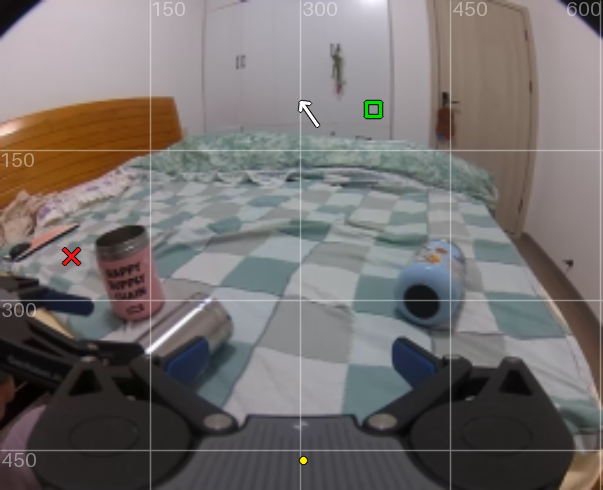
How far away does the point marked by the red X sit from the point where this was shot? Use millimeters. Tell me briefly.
Maybe 516 millimeters.
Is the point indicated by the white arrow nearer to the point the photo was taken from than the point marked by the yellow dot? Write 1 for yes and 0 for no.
0
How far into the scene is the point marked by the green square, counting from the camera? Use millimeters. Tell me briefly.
1864 millimeters or so.
